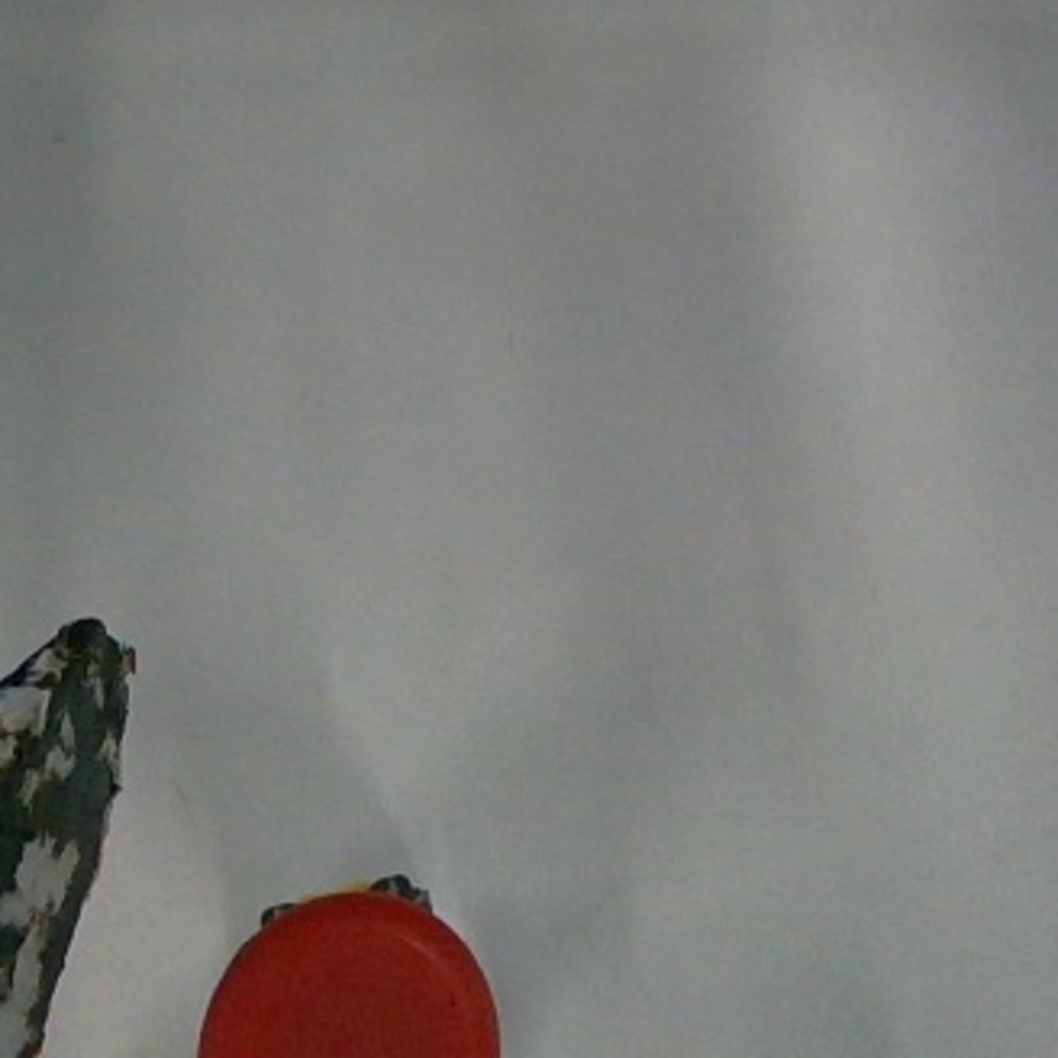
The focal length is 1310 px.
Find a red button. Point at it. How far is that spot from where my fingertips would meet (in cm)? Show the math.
Where the fingertips would meet: pixel (670, 666), depth ≈ 10.0 cm
Red button: pixel (349, 1014), depth ≈ 15.7 cm
Ahead = object depth − fingertip depth = 15.7 − 10.0 = 5.7 cm
Right of the fingertips ≈ -3.4 cm
Down from the fingertips ≈ 5.5 cm
Distance = √(ahead² + right² + down²) = √(5.7² + (-3.4)² + 5.5²) = 8.6 cm
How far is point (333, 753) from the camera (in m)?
0.24
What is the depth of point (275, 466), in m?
0.27
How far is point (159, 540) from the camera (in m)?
0.26
